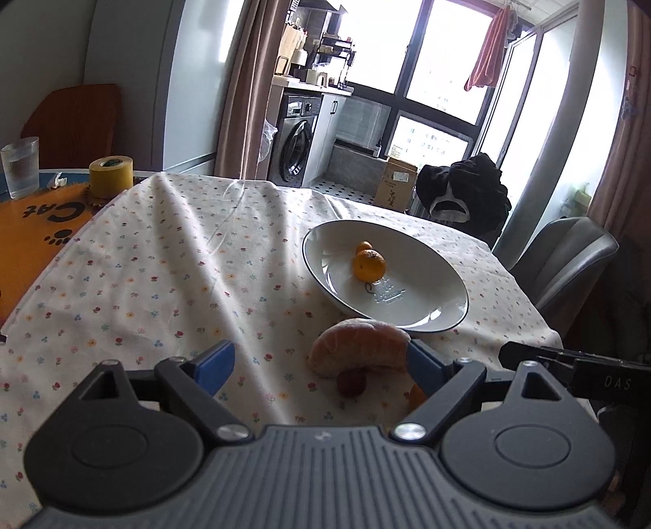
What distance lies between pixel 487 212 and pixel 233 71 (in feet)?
3.981

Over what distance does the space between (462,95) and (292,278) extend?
2.823 meters

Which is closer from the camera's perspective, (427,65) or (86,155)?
(86,155)

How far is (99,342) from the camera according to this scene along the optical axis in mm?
206

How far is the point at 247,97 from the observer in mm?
1069

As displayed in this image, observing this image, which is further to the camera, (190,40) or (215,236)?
(190,40)

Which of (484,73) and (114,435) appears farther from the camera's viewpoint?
(484,73)

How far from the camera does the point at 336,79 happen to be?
2.332 metres

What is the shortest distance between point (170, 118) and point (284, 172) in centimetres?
112.5

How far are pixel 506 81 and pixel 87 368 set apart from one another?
290.1 cm

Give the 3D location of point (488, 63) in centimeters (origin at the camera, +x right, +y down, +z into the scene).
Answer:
(115.2, -142.5, 145.9)

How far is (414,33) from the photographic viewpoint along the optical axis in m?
2.040

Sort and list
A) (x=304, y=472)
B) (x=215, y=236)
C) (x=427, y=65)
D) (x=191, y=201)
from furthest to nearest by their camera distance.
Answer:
(x=427, y=65)
(x=191, y=201)
(x=215, y=236)
(x=304, y=472)

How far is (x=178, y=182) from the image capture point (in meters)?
0.486

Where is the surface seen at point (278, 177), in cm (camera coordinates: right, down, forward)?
(-26.8, -59.9, 184.9)

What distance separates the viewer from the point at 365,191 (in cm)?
287.0

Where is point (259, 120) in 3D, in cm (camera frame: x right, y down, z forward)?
(-27.6, -68.7, 123.5)

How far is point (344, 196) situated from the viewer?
2678 mm

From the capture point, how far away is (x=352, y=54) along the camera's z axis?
2.252 m

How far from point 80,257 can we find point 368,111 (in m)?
2.907

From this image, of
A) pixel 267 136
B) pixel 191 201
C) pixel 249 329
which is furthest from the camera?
pixel 267 136

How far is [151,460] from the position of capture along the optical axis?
0.147 feet

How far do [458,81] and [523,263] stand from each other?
1.984 m
